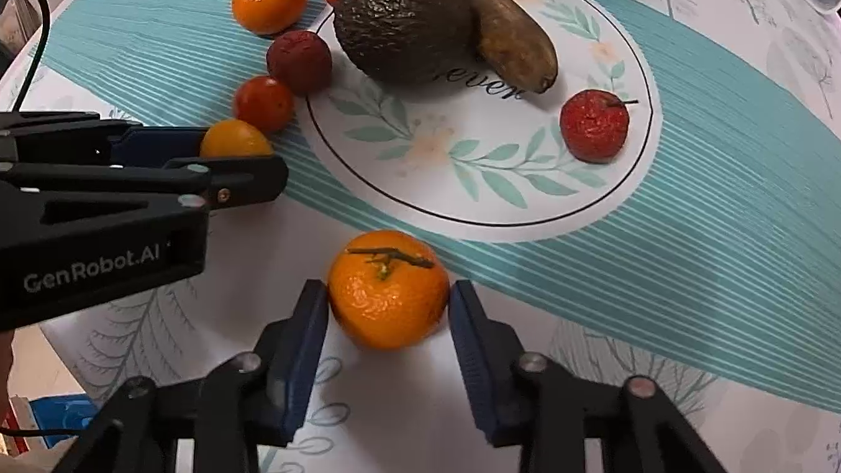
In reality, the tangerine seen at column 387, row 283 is 1.5 inches wide.
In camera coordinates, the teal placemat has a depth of 4.9 inches.
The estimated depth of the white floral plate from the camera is 6.4 inches.
